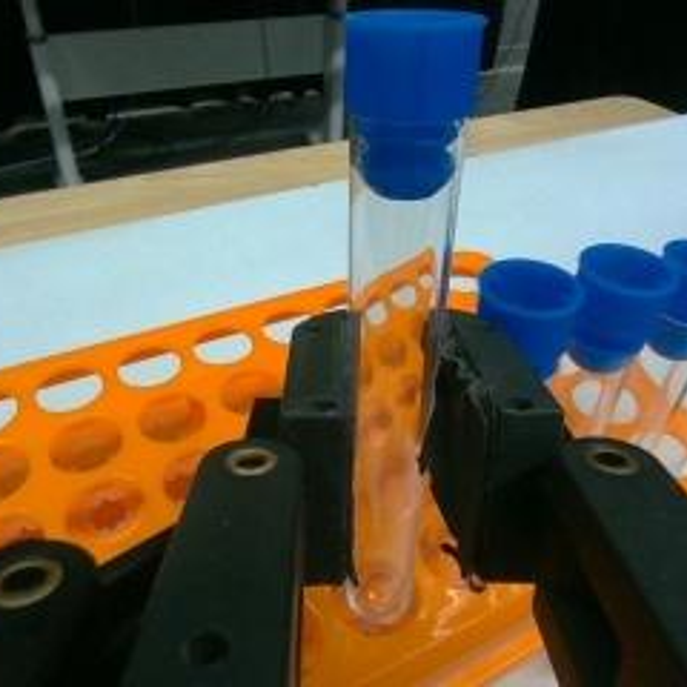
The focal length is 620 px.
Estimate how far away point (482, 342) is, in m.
0.09
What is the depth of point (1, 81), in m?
1.83
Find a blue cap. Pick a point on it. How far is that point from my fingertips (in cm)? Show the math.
Where the fingertips would meet: at (387, 385), depth: about 11.4 cm
Blue cap: at (530, 296), depth: about 8.8 cm
Forward = object depth - fingertip depth = 8.8 - 11.4 = -2.6 cm
Right of the fingertips: about 1.8 cm
Down from the fingertips: about -1.4 cm
Distance = sqrt(forward^2 + right^2 + down^2) = sqrt((-2.6)^2 + 1.8^2 + (-1.4)^2) = 3.5 cm
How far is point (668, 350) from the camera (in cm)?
12.3
